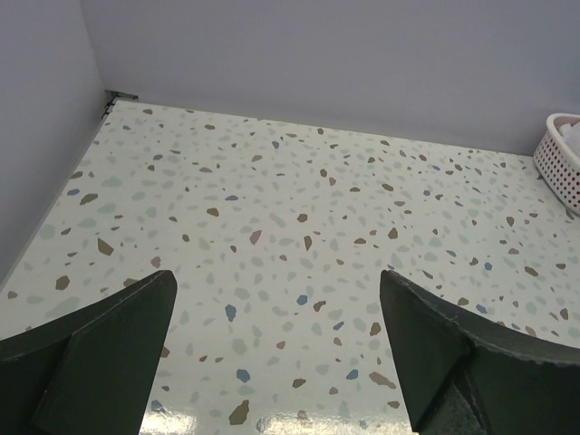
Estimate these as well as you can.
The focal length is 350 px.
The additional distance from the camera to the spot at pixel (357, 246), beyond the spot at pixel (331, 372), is 0.12 metres.
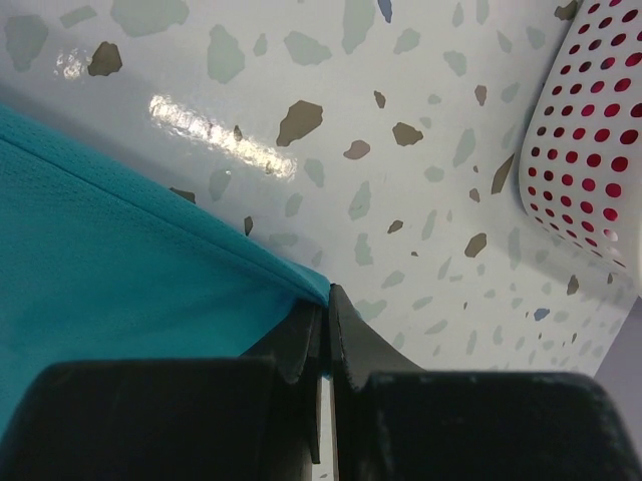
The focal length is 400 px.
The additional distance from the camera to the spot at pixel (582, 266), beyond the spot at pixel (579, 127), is 0.12 metres.
